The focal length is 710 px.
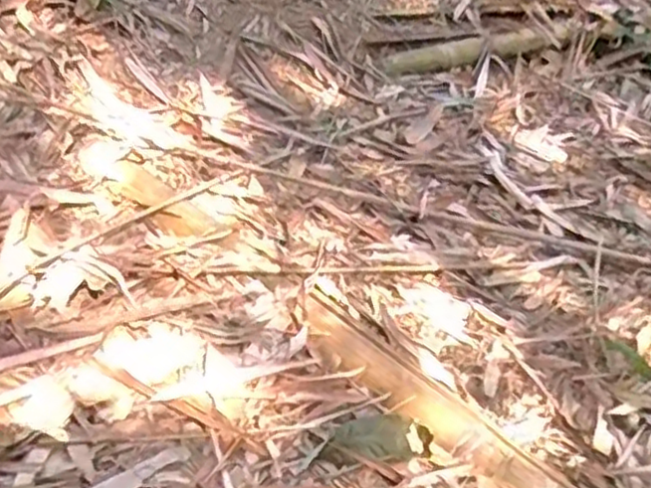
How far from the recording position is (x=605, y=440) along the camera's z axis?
0.999m

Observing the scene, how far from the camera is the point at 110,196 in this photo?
4.311 feet

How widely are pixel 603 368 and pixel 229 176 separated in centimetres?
76.8

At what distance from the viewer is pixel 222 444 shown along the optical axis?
0.928 m

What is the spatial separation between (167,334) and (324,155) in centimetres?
58.3

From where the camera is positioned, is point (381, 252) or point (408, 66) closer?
point (381, 252)

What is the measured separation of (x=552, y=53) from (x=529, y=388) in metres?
1.113

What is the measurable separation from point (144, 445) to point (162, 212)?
484 mm

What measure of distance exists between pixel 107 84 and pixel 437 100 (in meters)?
0.781

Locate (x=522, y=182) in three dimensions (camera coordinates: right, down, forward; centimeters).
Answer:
(43.1, -13.5, 155.7)

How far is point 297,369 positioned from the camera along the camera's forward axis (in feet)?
3.463

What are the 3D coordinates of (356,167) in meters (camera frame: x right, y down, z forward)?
(0.067, -0.163, 1.512)

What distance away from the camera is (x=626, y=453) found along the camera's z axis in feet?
3.260

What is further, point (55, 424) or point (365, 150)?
point (365, 150)

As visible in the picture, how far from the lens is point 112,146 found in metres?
1.417

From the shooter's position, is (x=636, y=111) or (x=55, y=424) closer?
(x=55, y=424)

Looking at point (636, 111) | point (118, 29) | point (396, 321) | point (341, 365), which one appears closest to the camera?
point (341, 365)

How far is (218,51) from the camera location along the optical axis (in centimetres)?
170.9

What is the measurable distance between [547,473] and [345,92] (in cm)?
103.9

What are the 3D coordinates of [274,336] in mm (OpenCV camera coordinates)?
(-79, 143, 1096)

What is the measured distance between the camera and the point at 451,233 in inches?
54.37

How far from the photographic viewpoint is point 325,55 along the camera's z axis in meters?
1.746

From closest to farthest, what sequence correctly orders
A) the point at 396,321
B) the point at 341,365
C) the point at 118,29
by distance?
the point at 341,365, the point at 396,321, the point at 118,29
